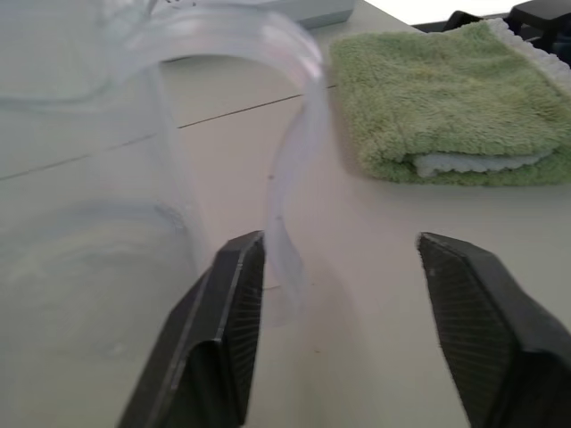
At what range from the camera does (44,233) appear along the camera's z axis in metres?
0.145

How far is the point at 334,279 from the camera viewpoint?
133 mm

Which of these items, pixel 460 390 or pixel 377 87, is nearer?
pixel 460 390

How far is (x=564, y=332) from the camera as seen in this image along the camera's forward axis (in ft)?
0.192

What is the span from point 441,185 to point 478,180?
20mm

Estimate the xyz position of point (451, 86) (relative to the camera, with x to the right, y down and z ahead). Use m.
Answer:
(0.099, -0.075, 0.203)

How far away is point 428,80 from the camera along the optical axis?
0.212 meters

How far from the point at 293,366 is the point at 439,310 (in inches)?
1.87

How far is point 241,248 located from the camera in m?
0.078

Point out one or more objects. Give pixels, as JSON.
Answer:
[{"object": "shallow glass bowl", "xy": [224, 37]}]

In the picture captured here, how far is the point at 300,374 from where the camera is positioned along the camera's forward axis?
0.346ft

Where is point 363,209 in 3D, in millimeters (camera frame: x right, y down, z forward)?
(38, -2, 163)

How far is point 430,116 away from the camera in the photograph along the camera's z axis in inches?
7.19

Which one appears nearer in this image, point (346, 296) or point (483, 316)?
point (483, 316)

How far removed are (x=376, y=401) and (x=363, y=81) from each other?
0.566ft

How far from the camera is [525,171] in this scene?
0.179m

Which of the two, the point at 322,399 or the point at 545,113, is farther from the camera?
the point at 545,113
